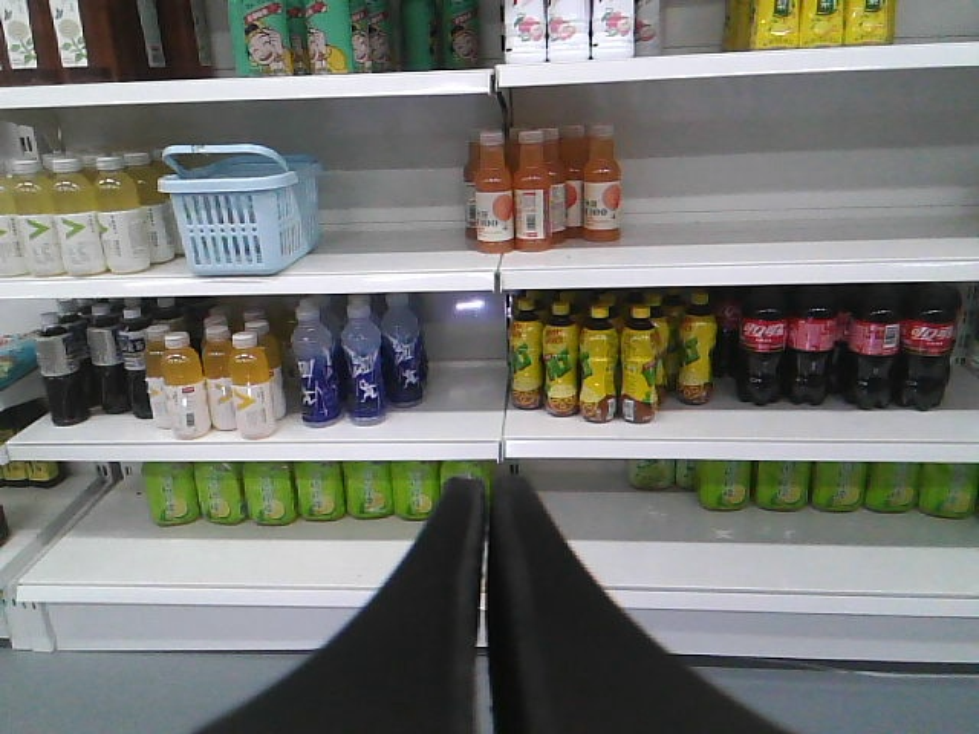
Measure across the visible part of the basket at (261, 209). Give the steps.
Actual span ~ 25.0 cm
Edges: (173, 209), (317, 209)
Apparent span = 317 - 173 = 144 px
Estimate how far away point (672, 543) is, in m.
1.268
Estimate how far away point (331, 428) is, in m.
1.357
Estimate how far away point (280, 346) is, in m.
1.437
